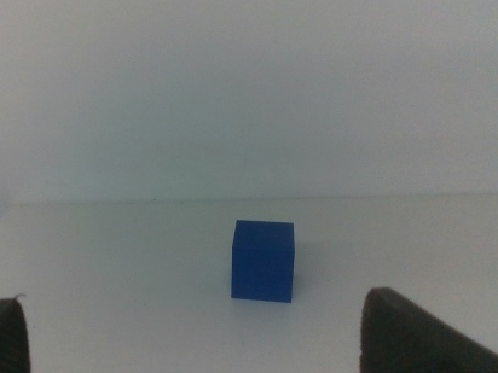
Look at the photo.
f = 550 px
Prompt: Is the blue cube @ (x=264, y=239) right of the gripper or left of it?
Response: right

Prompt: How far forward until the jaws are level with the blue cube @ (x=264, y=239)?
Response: approximately 31cm

